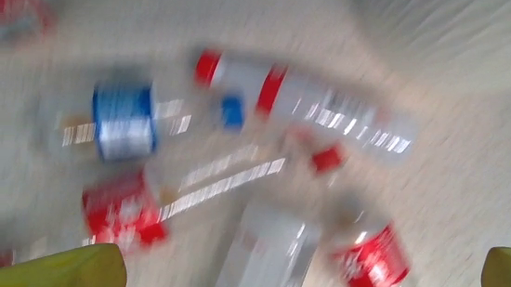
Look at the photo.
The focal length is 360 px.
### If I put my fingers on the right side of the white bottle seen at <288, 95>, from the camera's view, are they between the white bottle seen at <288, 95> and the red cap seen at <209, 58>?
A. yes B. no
B. no

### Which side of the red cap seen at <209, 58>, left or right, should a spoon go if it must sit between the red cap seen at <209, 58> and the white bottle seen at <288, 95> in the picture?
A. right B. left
A. right

